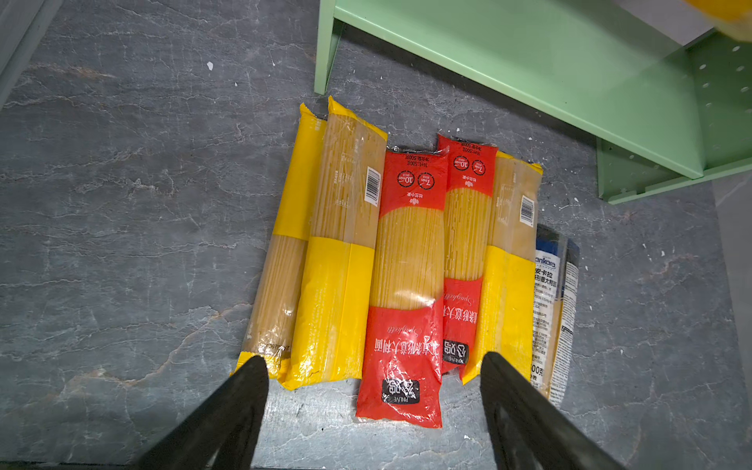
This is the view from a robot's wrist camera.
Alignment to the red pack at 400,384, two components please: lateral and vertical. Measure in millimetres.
Go 26 mm to the right and 163 mm down.

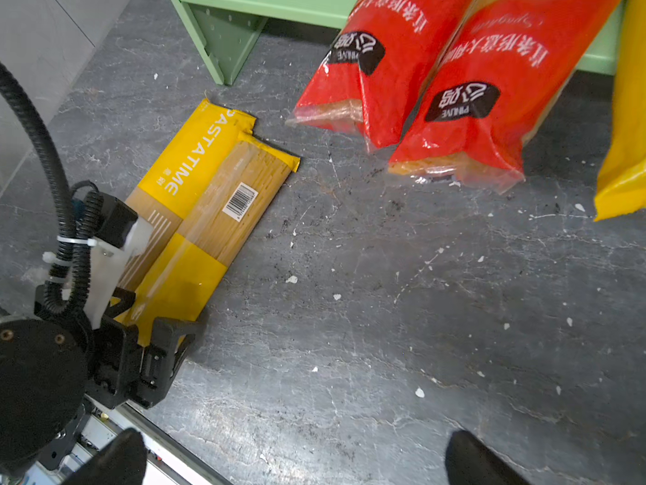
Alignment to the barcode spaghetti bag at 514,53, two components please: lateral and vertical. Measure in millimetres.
Go 116 mm to the right and 109 mm up.

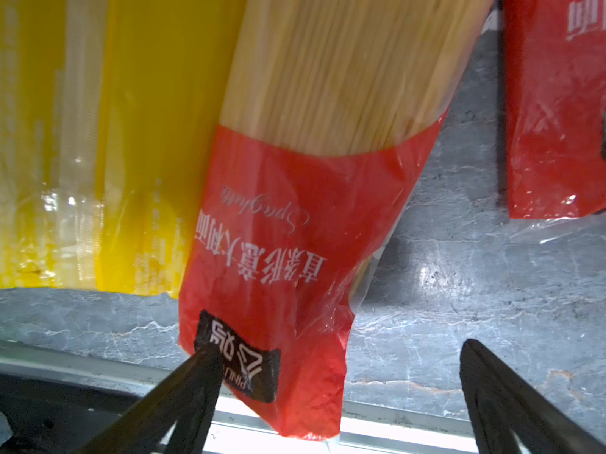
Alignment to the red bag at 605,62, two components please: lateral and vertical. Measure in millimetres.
Go 91 mm to the right and 93 mm up.

